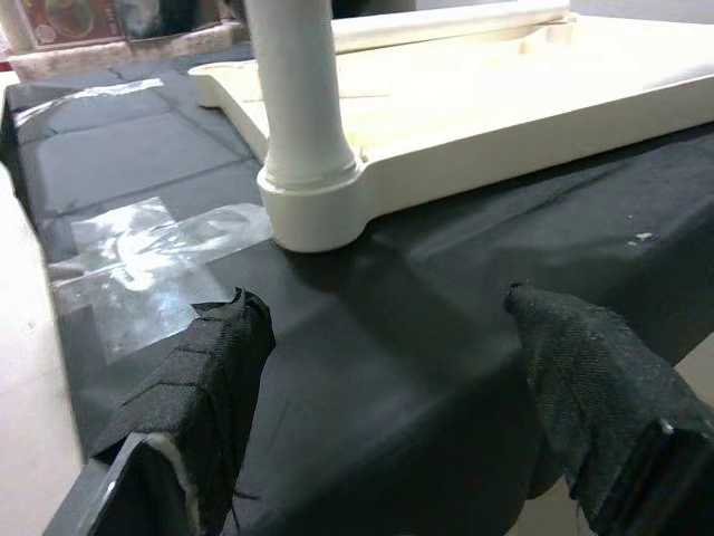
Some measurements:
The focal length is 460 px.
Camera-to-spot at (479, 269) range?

7.4 inches

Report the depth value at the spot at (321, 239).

7.9 inches

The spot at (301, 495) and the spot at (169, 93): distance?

21.5 inches

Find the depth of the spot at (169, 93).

21.3 inches

